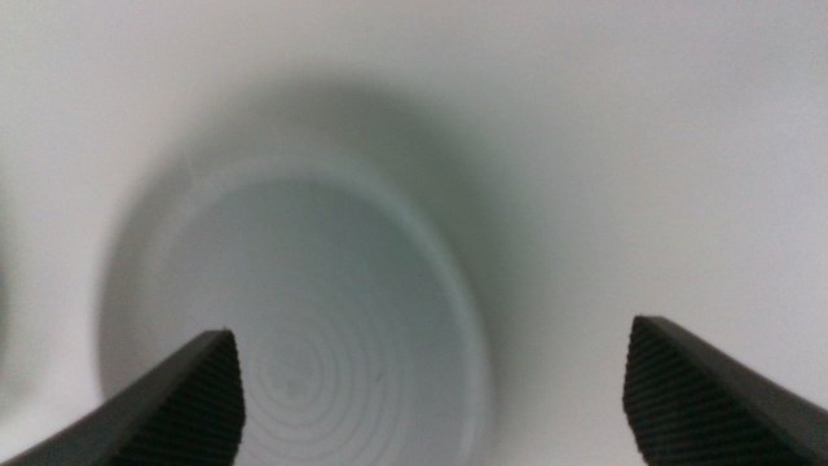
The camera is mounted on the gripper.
Q: How far left or right of the fingertips is the pale bowl seen at (311, 338) in cm? Just the number. Use signs: + is right.
A: -4.7
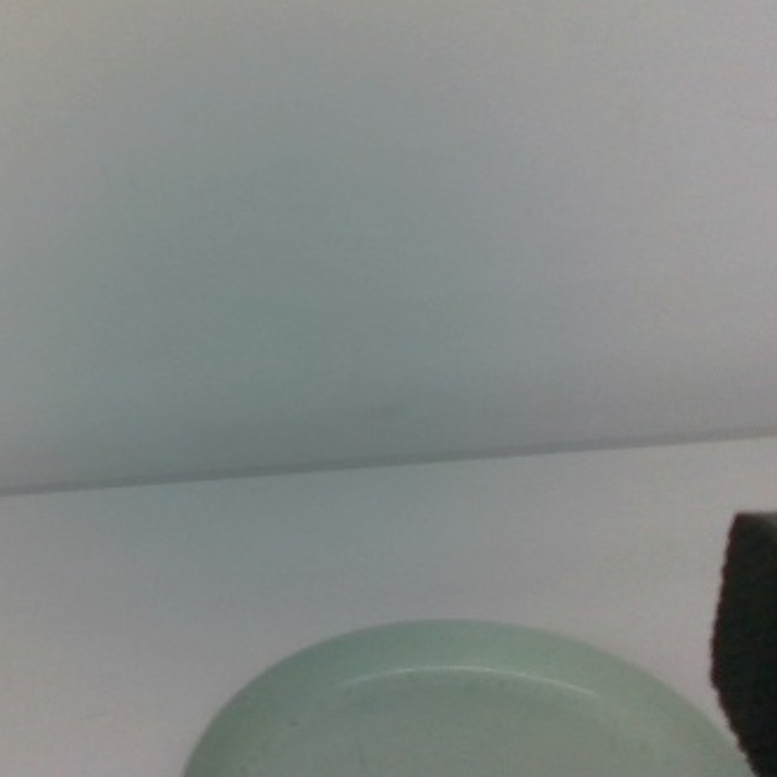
Q: How far left or right of the fingertips is the mint bowl seen at (479, 695) in cm? Just the number. Positive means right.
A: 8.1
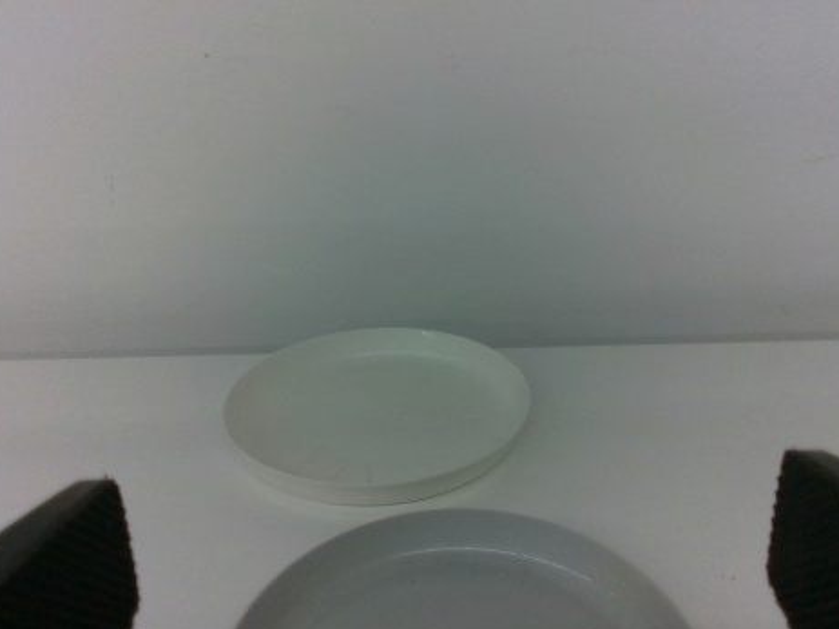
Q: How far left or right of the fingertips is the cream-white bowl seen at (379, 435) in cm? Just the number. Use signs: + is right.
A: -3.2
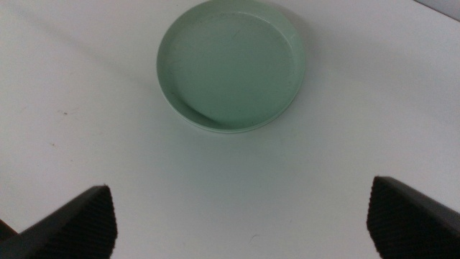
Q: How far left or right of the fingertips is the green bowl seen at (230, 65) in cm? Just the number. Use signs: + is right.
A: -0.6
